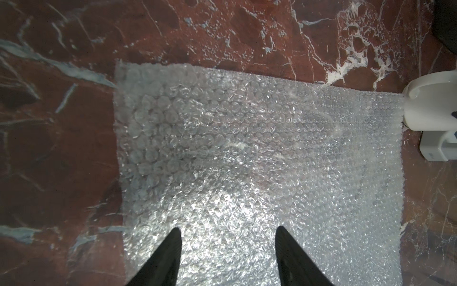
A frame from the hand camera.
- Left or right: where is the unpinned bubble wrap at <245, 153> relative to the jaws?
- Right!
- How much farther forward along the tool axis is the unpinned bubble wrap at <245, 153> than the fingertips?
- That'd be 76 mm.
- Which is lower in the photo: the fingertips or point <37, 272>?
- In the photo, point <37, 272> appears lower than the fingertips.
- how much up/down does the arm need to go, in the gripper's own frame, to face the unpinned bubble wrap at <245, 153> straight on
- 7 mm up in the tool frame.
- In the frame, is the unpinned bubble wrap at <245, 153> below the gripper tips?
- No.
